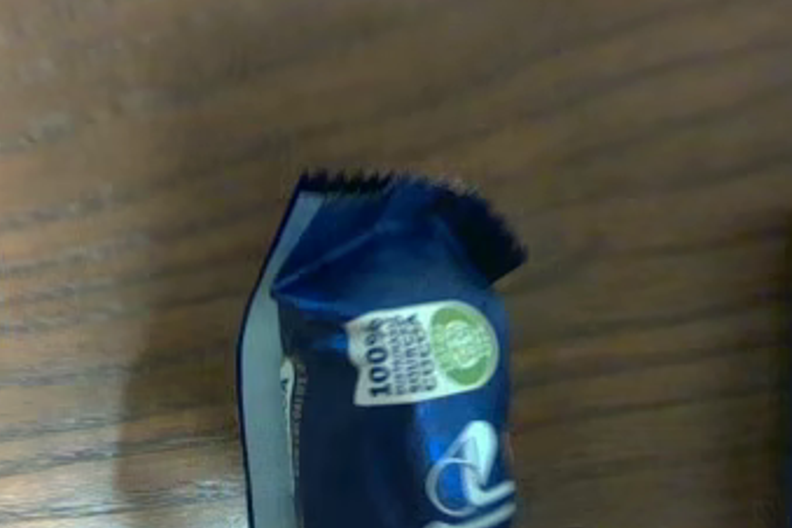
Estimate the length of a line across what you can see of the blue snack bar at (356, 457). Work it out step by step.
Actual size ≈ 3.2 cm
Edge pixels: (245, 457), (504, 459)
Apparent size = √((504 - 245)² + (459 - 457)²) = 259 px
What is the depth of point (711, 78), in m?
0.102
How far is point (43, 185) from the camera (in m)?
0.113
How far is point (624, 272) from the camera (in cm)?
10.6
